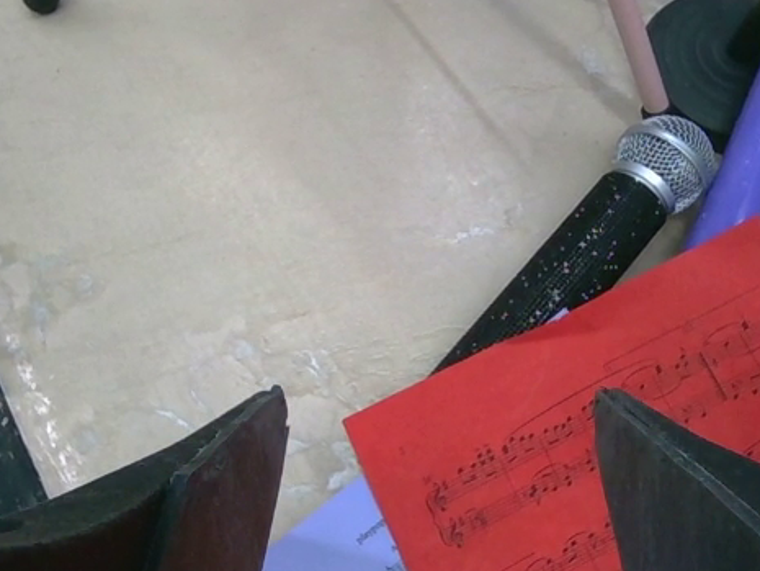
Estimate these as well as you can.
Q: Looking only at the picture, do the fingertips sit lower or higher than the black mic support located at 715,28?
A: lower
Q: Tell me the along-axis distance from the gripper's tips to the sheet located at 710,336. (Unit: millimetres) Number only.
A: 119
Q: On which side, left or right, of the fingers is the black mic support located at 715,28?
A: right
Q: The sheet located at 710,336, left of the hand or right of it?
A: right
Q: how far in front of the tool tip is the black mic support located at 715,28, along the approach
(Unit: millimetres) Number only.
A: 304
